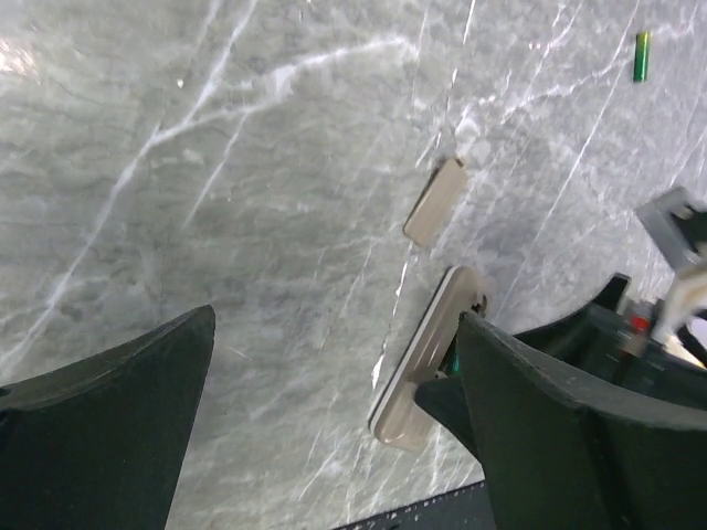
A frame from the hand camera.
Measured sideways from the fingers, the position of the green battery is 277 millimetres to the right.
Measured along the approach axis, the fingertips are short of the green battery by 346 millimetres.
